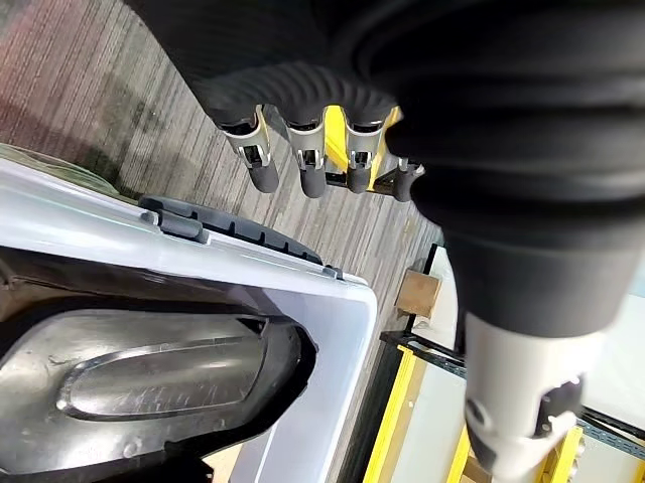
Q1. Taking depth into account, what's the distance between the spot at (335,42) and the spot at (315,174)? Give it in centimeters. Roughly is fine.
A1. Approx. 13 cm.

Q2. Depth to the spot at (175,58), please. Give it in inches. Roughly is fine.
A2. Approx. 5 in.

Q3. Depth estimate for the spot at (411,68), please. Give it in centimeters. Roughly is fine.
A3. Approx. 7 cm.

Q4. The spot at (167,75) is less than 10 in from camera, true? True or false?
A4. False.

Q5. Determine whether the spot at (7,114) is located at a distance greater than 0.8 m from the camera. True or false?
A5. False.

